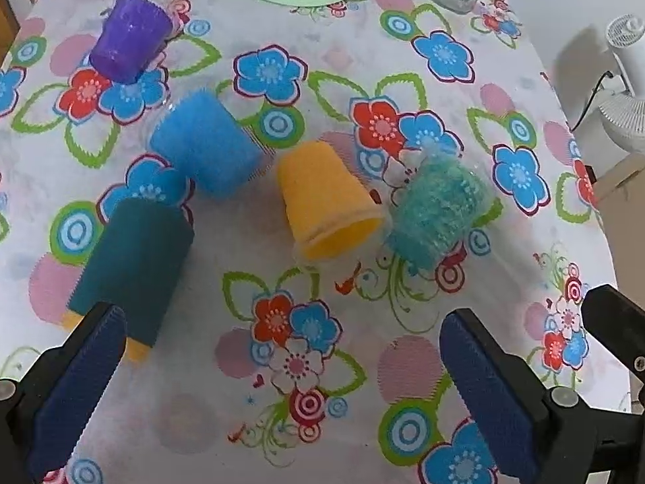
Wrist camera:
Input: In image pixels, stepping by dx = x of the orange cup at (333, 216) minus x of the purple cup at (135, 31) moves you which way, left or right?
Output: Right.
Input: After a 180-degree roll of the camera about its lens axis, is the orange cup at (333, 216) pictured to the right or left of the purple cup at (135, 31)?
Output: Left.
